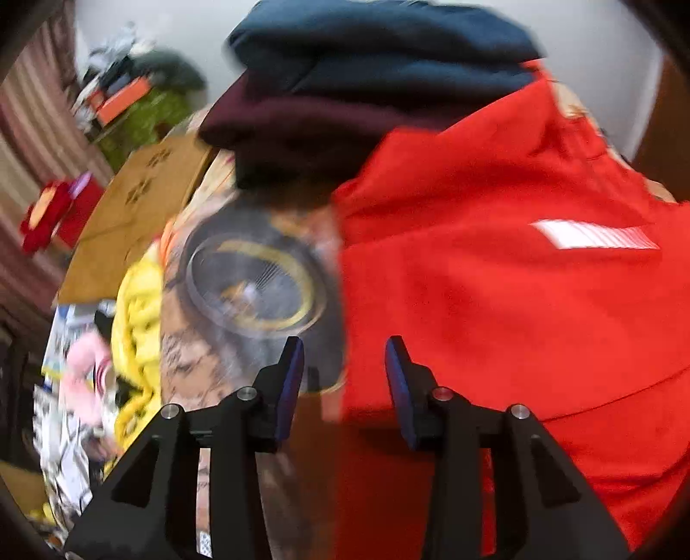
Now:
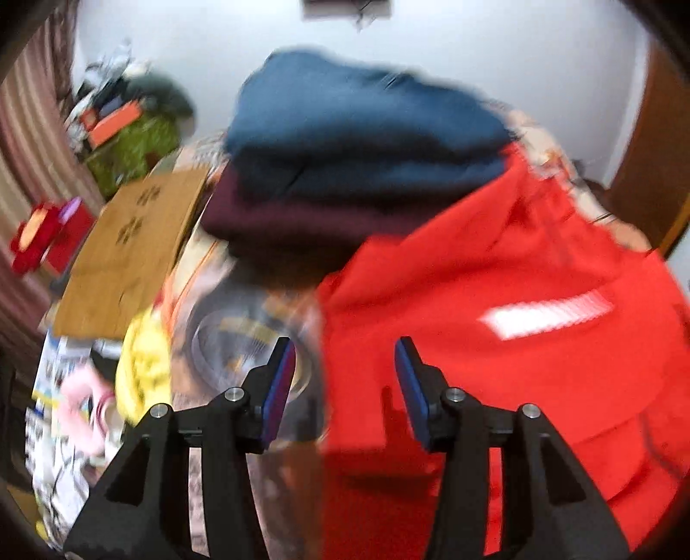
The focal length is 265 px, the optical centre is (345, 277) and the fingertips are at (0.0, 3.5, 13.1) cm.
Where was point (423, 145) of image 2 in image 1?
[447, 38]
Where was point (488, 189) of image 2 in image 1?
[520, 94]
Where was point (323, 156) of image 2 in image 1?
[337, 44]
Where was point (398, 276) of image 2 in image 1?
[426, 174]
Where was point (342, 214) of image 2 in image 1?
[359, 111]
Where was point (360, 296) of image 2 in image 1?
[380, 198]
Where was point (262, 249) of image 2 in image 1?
[269, 156]
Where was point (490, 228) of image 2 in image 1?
[526, 136]
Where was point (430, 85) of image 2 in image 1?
[450, 6]
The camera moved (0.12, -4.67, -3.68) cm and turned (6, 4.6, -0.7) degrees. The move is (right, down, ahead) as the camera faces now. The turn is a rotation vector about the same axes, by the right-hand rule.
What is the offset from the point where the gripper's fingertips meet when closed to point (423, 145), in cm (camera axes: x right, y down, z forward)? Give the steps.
Match in image 1: (447, 38)
Lens distortion: too large to triangulate
Depth by eye ~ 17.0 cm
Right of the camera ~ 5.7 cm
Down from the camera ~ -9.6 cm
Offset = (right, down, depth) - fingertips = (5.7, -9.6, 17.0) - (0.0, 3.5, 13.1) = (5.7, -13.1, 3.9) cm
Between the fingers? no
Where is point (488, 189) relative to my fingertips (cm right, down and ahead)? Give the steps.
Match in image 1: (520, 94)
Lens distortion: too large to triangulate
Depth by eye ~ 18.8 cm
Right of the camera ~ 11.9 cm
Down from the camera ~ -7.3 cm
Offset = (right, down, depth) - fingertips = (11.9, -7.3, 18.8) - (0.0, 3.5, 13.1) = (11.9, -10.8, 5.7) cm
Between the fingers? no
